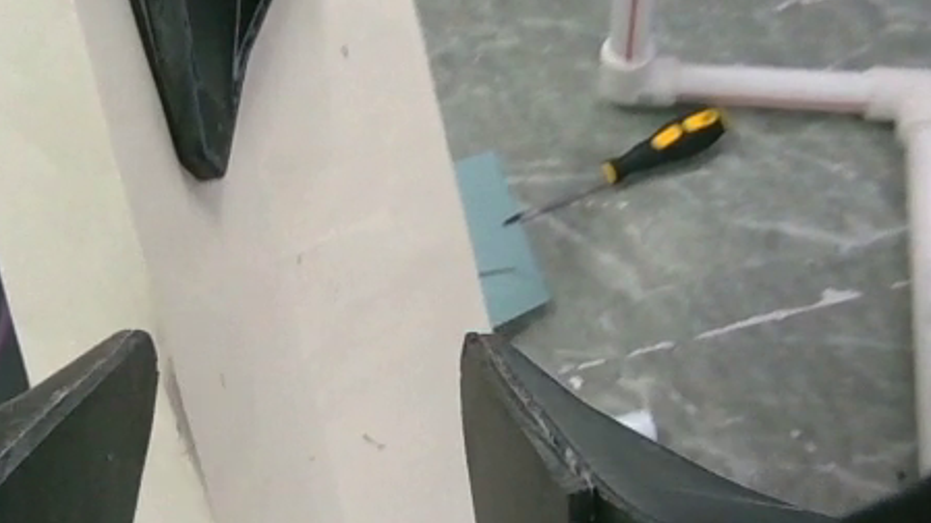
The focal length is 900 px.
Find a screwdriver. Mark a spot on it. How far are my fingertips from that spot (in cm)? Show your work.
Where the fingertips would meet: at (306, 354), depth ≈ 14.9 cm
Screwdriver: at (689, 135), depth ≈ 58.3 cm
Forward = object depth - fingertip depth = 58.3 - 14.9 = 43.4 cm
Right of the fingertips ≈ 23.2 cm
Down from the fingertips ≈ -8.7 cm
Total distance = √(forward² + right² + down²) = √(43.4² + 23.2² + (-8.7)²) = 50.0 cm
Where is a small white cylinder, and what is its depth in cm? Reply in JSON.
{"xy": [927, 121], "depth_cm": 55.0}
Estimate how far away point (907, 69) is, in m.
0.603
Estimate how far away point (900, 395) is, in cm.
50.0
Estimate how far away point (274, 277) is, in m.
0.191
